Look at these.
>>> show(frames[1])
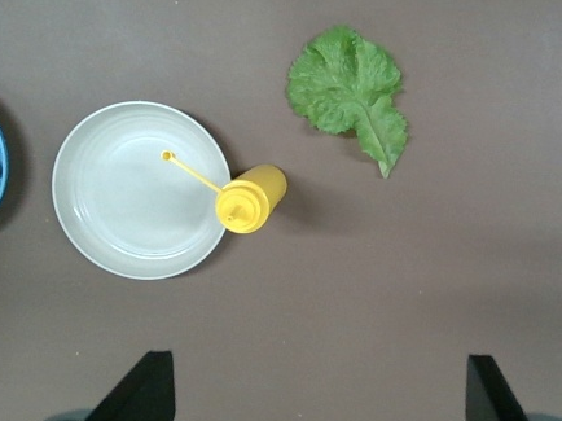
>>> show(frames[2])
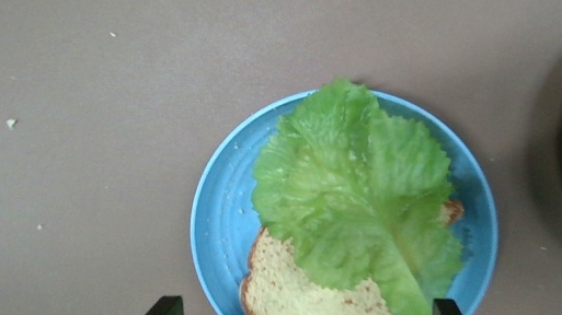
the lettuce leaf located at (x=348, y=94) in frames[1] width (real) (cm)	15
